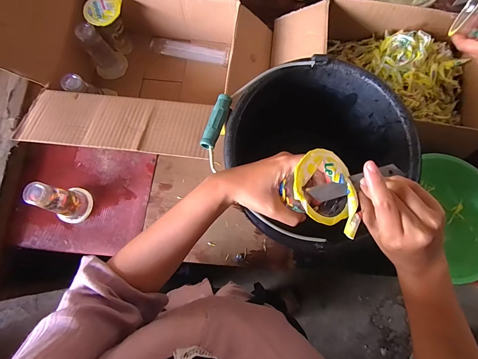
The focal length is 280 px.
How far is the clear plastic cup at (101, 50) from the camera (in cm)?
61.5
